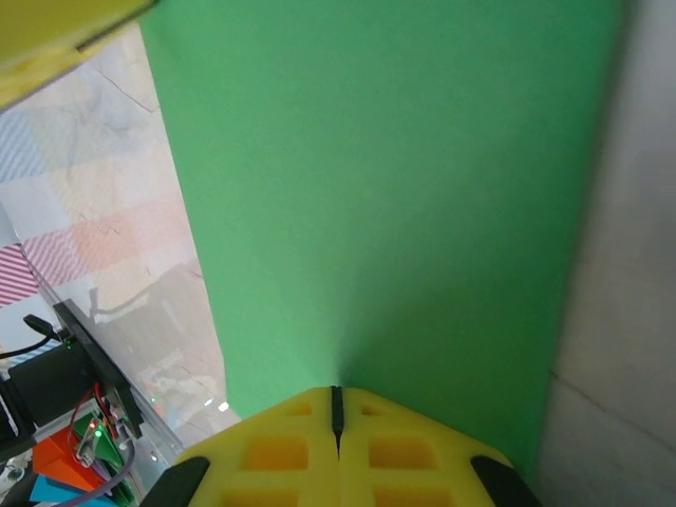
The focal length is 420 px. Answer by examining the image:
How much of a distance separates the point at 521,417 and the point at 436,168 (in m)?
0.038

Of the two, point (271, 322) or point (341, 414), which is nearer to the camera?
point (341, 414)

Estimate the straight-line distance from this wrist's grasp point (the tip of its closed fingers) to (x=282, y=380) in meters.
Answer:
0.027

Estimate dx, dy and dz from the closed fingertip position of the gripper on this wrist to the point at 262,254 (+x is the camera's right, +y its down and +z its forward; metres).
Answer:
(-0.018, -0.035, 0.003)

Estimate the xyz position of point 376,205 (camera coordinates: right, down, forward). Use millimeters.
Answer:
(7, -8, 65)

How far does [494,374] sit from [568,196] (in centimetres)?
2.9

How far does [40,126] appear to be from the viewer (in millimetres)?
207

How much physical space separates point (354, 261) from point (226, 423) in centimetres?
13.1

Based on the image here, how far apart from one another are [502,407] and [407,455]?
19mm

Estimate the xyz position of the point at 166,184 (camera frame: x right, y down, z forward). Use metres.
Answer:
(-0.049, -0.021, 0.121)

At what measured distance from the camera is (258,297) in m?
0.106

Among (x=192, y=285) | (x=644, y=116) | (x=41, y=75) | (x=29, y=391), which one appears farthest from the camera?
(x=29, y=391)

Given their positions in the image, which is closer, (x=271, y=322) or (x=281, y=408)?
(x=281, y=408)

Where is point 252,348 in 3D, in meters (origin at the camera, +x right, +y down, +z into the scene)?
(-0.023, 0.027, 0.121)

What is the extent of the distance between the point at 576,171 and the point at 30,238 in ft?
1.772

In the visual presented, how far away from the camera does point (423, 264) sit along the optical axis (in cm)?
6.3

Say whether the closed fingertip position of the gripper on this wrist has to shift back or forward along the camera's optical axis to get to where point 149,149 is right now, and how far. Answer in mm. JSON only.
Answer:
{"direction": "forward", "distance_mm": 27}

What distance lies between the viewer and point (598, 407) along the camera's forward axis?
0.051 meters

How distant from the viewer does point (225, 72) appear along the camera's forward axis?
3.11 inches

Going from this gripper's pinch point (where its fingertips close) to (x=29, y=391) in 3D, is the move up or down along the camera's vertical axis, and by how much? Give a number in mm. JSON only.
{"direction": "down", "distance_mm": 84}

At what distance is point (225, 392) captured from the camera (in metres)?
0.158

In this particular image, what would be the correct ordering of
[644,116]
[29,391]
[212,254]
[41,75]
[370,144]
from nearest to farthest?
1. [644,116]
2. [370,144]
3. [41,75]
4. [212,254]
5. [29,391]

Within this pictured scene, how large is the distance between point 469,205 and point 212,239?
78 mm

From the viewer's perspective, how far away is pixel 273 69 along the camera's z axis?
69mm

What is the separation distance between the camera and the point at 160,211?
0.435ft

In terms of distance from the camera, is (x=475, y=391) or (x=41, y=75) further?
(x=41, y=75)

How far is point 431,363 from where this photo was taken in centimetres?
7.0
